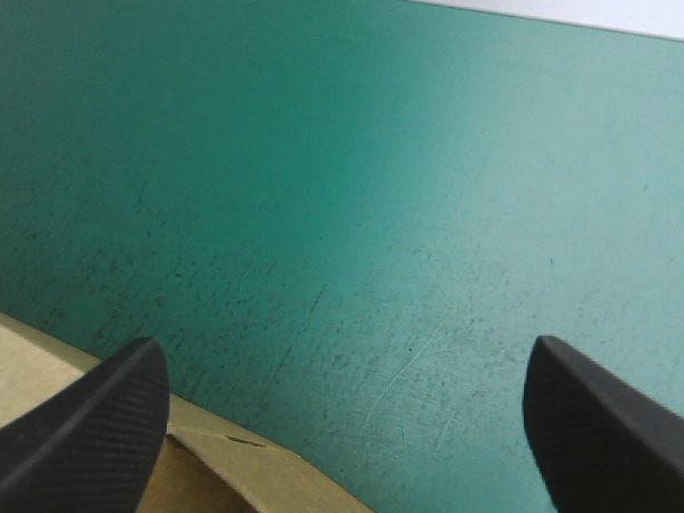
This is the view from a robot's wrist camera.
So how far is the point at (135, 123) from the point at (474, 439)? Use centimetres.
40.2

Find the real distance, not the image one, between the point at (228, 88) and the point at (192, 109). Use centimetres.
3.9

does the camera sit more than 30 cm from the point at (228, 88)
Yes.

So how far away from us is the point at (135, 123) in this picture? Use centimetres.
52.2

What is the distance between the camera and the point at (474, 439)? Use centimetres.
36.4

